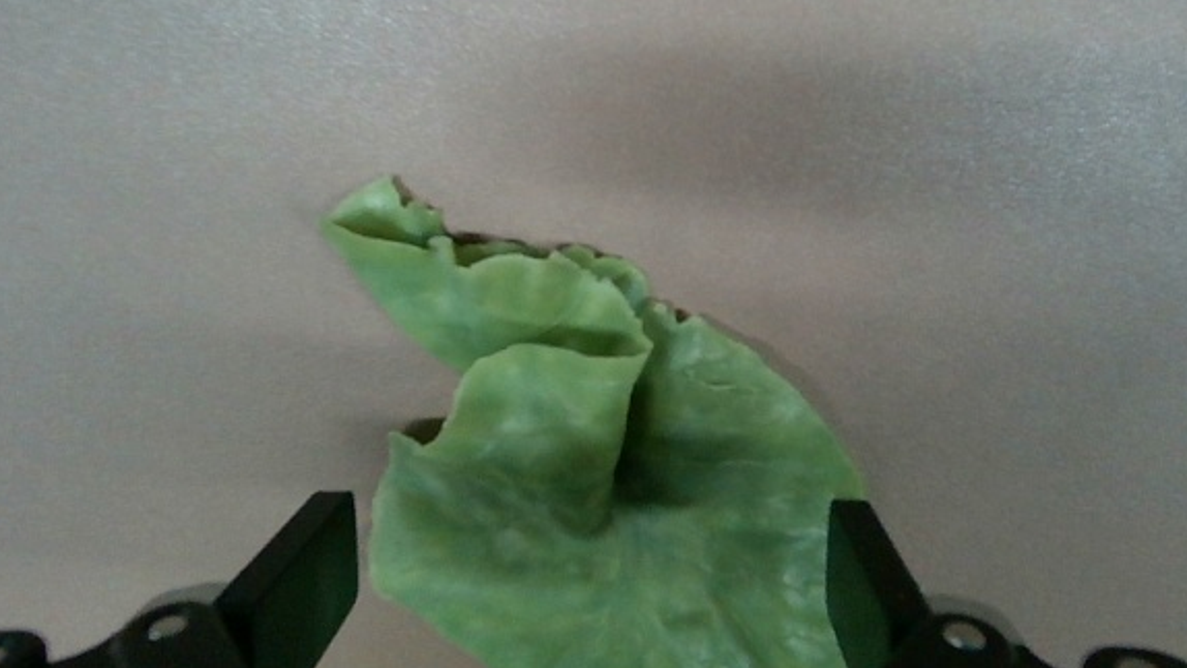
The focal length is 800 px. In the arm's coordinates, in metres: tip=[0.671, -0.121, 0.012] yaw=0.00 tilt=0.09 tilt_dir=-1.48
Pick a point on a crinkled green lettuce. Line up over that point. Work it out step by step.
Crinkled green lettuce: at (606, 524)
Where the gripper would land: (594, 521)
Error right in the picture ≈ 0.002 m
Error up in the picture ≈ -0.002 m
Picture right, in the arm's axes = (cos(yaw), sin(yaw)) = (cos(0.00), sin(0.00)) = (1.000, 0.000)
Picture up, in the arm's axes = (-sin(yaw), cos(yaw)) = (0.000, 1.000)
Move = error right · picture right + error up · picture up = 0.002 · (1.000, 0.000) + (-0.002) · (0.000, 1.000) = (0.002, -0.002) m
Goal = tip + move = (0.671, -0.121) + (0.002, -0.002) = (0.673, -0.123) m
Distance to move = √(0.002² + (-0.002)²) = 0.003 m
Lined up before moving (within 0.02 m)? 0.003 < 0.02, so yes
